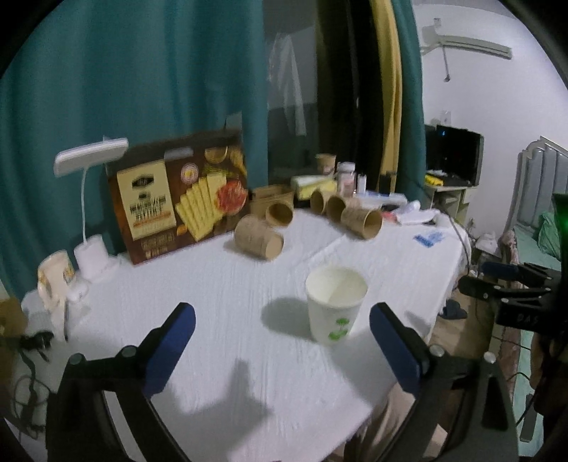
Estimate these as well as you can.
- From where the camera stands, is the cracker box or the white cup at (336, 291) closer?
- The white cup
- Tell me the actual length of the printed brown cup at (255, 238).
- ~10.4 cm
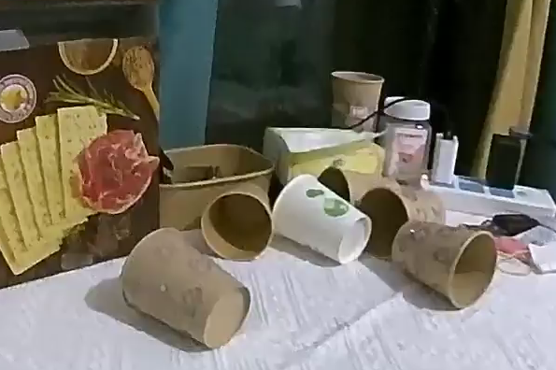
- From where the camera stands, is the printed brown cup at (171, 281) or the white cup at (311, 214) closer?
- The printed brown cup
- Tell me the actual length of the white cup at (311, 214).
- ~10.3 cm
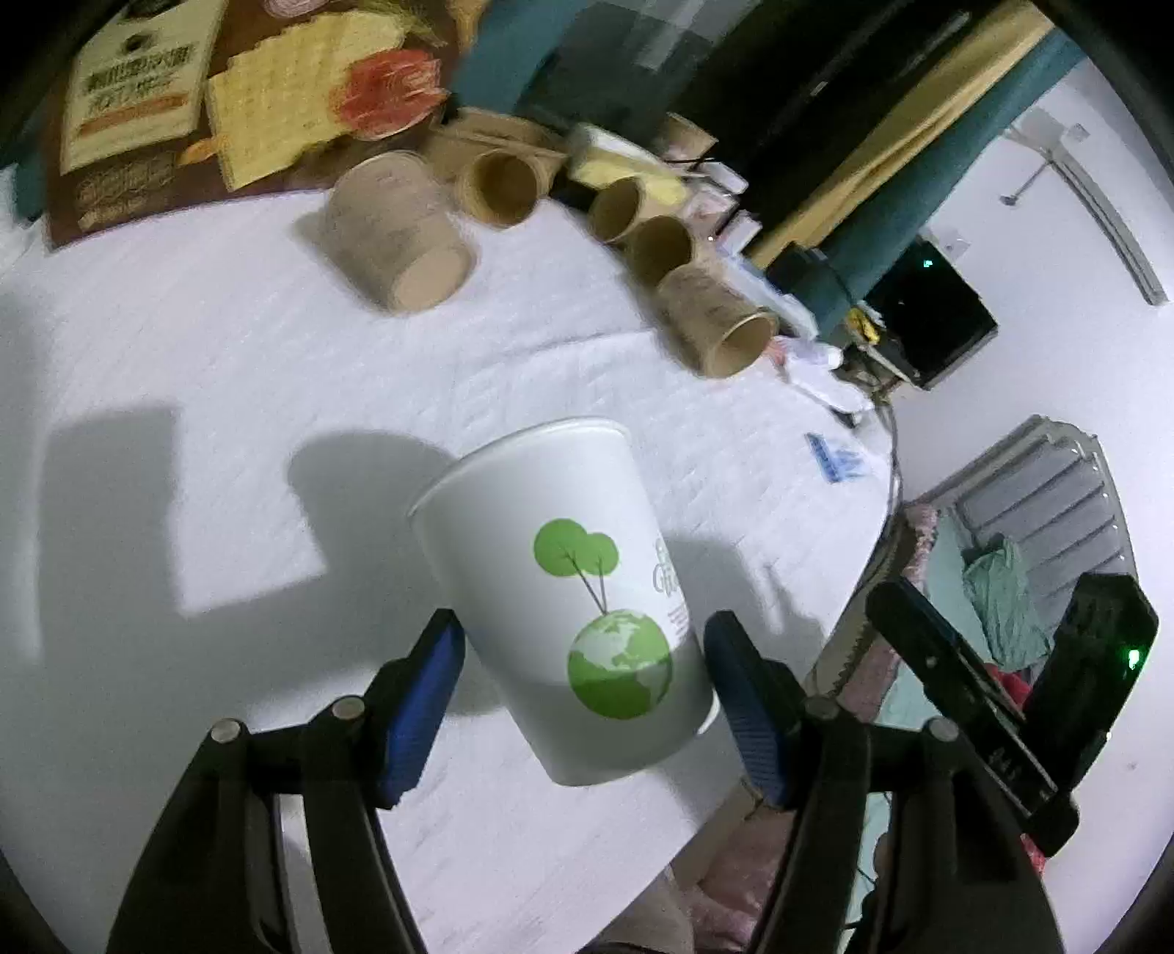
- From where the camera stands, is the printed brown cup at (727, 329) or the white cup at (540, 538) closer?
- The white cup
